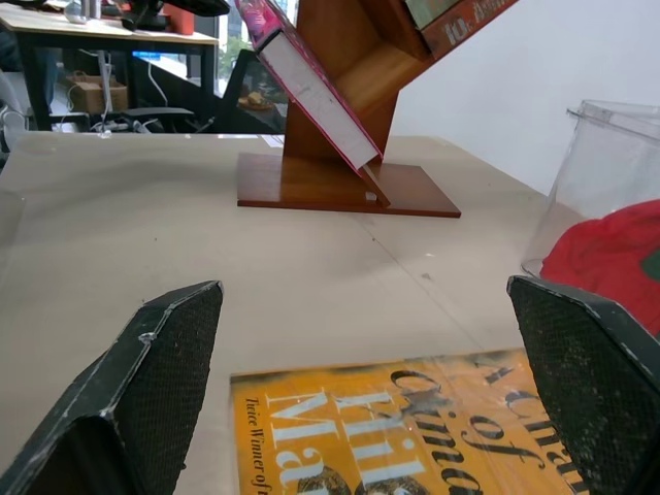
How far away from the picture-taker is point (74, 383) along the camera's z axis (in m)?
0.061

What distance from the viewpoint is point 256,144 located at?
70.5cm

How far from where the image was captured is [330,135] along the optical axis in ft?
1.232

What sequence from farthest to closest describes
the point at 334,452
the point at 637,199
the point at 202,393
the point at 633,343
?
the point at 637,199
the point at 334,452
the point at 202,393
the point at 633,343

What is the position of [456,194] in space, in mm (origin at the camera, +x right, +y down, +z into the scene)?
(200, -80, 610)

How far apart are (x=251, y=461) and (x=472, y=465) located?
120 mm

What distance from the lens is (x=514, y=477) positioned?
0.707ft

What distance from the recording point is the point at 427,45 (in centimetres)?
43.1

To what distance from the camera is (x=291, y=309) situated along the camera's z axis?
345mm

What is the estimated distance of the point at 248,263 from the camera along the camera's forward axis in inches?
15.58

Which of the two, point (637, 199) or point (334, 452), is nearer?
point (334, 452)

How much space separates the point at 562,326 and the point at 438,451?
0.577ft

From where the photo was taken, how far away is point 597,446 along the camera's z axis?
0.226ft

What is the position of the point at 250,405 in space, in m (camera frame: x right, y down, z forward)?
(-0.043, 0.092, 0.233)

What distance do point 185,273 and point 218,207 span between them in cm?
13.9

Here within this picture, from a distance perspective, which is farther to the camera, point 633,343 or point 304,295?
point 304,295

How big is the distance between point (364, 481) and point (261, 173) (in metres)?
0.446

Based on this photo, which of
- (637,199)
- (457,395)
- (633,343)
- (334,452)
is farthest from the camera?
(637,199)

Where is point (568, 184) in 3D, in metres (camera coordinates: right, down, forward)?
(0.245, -0.063, 0.400)

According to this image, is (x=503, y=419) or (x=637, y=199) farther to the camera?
(x=637, y=199)

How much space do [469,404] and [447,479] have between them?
56 mm

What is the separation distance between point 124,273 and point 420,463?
0.286 m

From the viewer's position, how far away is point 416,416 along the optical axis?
0.792 ft
